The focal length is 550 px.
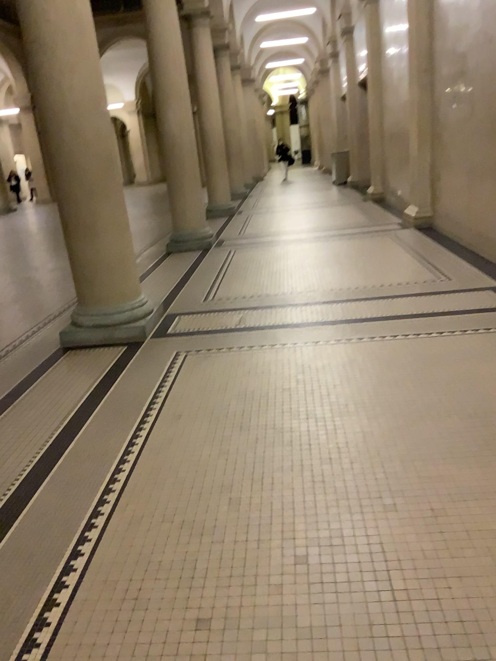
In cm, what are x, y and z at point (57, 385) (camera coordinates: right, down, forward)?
(-129, 42, 372)

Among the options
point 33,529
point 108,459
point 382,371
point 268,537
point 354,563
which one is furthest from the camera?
point 382,371

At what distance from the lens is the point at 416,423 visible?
2730 millimetres

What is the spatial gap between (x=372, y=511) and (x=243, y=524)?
503 mm

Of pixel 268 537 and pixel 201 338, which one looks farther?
pixel 201 338

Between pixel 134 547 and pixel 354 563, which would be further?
pixel 134 547

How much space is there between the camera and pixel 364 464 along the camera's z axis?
243cm

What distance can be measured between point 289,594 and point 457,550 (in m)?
0.60

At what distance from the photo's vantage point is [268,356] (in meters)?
3.82

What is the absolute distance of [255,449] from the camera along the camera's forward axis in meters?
2.67

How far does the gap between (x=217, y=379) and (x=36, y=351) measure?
1.76 meters

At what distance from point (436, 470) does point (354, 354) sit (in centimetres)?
144

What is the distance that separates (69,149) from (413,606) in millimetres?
3825

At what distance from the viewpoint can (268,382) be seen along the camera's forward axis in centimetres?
340

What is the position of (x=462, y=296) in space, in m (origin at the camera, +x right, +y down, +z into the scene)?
(1.82, -0.22, 4.63)

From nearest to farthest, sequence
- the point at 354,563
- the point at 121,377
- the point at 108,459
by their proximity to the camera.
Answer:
1. the point at 354,563
2. the point at 108,459
3. the point at 121,377

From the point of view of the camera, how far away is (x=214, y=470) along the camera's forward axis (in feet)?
8.29

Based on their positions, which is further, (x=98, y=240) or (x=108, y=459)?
(x=98, y=240)

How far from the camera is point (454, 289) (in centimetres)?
485

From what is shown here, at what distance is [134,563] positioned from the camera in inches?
78.3

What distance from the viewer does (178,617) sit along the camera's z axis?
1.74 m

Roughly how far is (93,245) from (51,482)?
2330mm

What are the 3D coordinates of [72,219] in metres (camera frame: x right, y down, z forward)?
(-1.40, -0.83, 4.42)
